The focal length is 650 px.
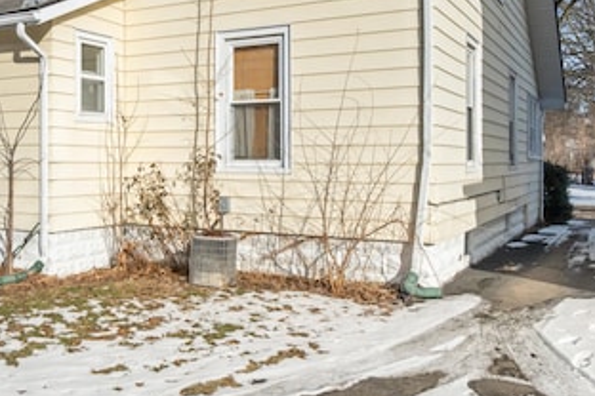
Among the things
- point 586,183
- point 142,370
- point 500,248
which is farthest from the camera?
point 586,183

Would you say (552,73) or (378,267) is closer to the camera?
(378,267)

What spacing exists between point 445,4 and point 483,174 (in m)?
3.22

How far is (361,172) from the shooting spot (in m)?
7.68

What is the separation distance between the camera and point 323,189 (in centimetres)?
787

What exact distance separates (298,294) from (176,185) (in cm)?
231

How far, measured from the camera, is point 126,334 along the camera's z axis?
553 cm

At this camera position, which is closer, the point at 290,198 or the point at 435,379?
the point at 435,379

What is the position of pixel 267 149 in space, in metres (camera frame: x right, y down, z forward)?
(-0.39, -0.62, 8.23)

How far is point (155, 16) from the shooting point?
858 centimetres

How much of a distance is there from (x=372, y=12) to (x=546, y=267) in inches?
169

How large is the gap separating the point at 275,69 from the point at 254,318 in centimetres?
334

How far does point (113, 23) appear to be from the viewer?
852 cm

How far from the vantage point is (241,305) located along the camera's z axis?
680 centimetres

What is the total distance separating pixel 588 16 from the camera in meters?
24.5

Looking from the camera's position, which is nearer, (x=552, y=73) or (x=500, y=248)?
(x=500, y=248)

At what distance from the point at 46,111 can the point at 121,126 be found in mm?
1396

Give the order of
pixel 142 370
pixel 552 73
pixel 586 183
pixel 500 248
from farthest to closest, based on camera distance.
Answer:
pixel 586 183 > pixel 552 73 > pixel 500 248 > pixel 142 370

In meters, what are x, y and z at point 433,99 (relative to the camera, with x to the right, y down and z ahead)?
(1.45, -1.09, 7.45)

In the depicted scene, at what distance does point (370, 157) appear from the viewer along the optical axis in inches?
301

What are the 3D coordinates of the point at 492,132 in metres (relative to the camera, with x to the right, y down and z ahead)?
(3.04, -1.09, 11.12)

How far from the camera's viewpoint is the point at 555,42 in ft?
48.7

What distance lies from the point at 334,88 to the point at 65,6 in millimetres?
3354
